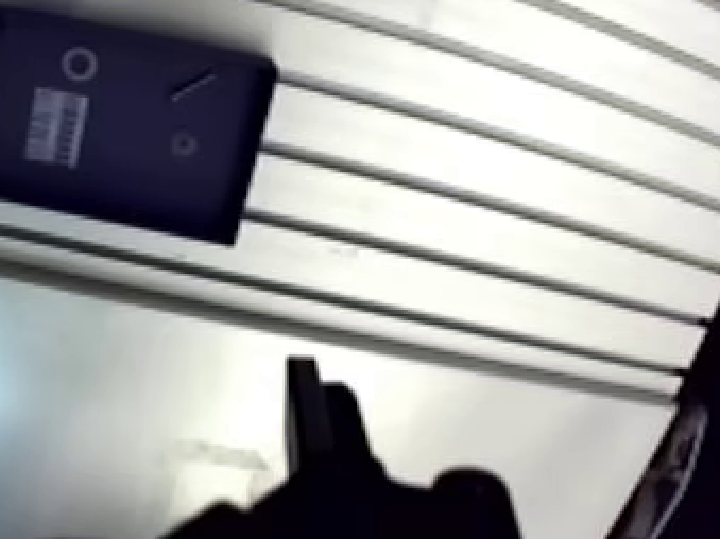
Prompt: Could you work out the distance between the point at (674,253) and the point at (398,308)? In centimeters, please. Format: JSON
Response: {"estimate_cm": 23.8}

Prompt: How far away from the viewer does the point at (521,164) sit? In centimeters, please. Format: JSON
Response: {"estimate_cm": 58.2}

Prompt: How far apart, point to point, are the point at (521,164) and the point at (697,425)? In centimeters, please. Format: JSON
Response: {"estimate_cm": 31.3}

Prompt: For this image, is the camera closer to the point at (621,487) or not, when compared with the point at (398,308)? Format: JSON
Response: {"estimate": false}

